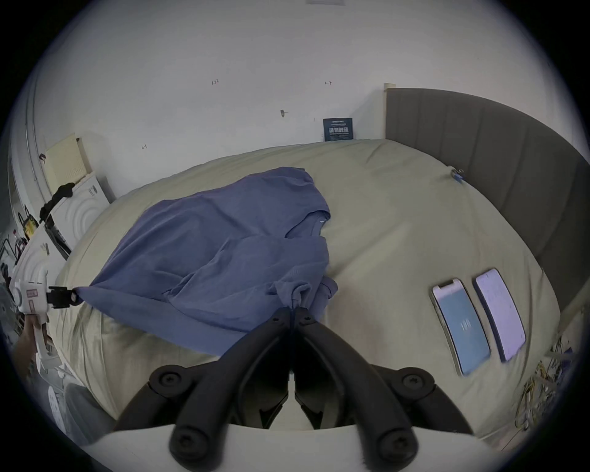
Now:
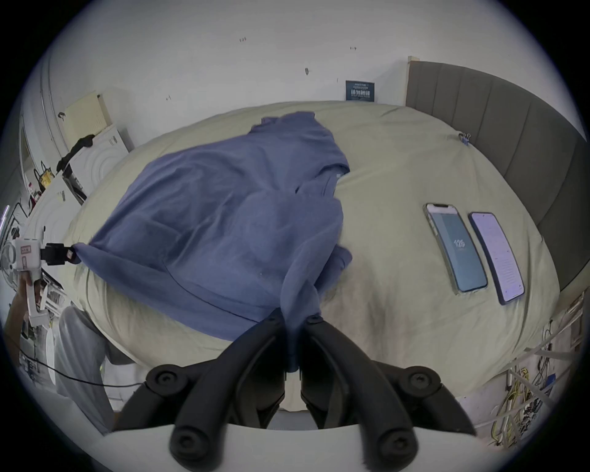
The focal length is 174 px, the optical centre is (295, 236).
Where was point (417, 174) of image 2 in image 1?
[419, 245]
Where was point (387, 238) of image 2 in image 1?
[393, 349]
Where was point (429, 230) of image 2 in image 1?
[436, 323]
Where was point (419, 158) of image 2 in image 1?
[417, 220]
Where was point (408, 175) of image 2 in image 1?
[409, 252]
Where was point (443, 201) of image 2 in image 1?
[448, 276]
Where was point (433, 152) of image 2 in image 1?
[430, 205]
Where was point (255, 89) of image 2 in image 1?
[231, 136]
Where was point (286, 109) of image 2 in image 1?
[265, 161]
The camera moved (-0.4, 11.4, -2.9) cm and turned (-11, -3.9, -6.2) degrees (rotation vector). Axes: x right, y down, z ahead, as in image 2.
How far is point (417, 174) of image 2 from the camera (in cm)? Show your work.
Same point in image 1: (419, 245)
Lens distortion: too large to triangulate
Estimated depth ≈ 27.0 cm
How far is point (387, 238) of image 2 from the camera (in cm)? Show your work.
Same point in image 1: (393, 349)
Lens distortion: too large to triangulate
Estimated depth ≈ 20.4 cm
